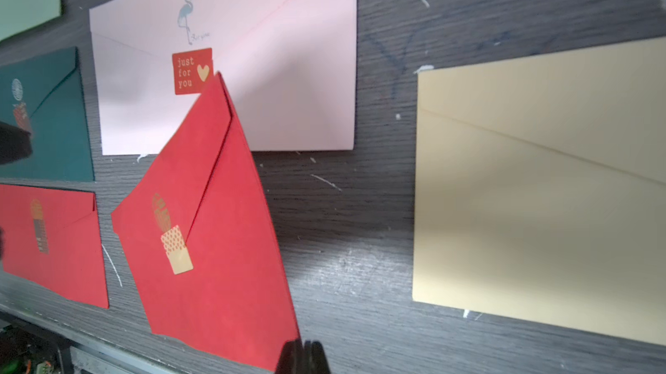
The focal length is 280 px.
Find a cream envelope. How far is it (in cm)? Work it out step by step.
Position in the image: (565, 203)
Edges: (568, 51), (568, 327)
Apparent span = 327 - 51 = 276 px
Real span ≈ 11.0 cm
Distance = focal length · real span / apparent span = 280 · 11.0 / 276 = 11.2 cm
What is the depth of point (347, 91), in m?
0.150
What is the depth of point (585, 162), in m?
0.115
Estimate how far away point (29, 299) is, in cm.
36.1
